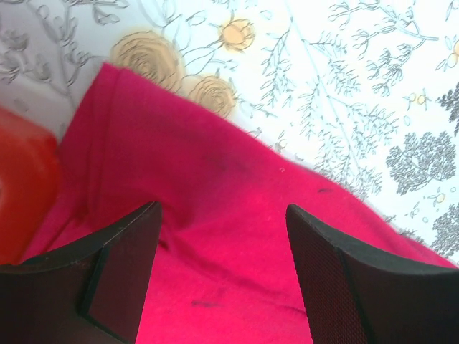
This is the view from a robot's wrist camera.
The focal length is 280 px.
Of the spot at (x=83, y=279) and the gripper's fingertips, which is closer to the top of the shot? The gripper's fingertips
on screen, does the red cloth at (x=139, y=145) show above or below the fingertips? Above
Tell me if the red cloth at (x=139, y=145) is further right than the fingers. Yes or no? No
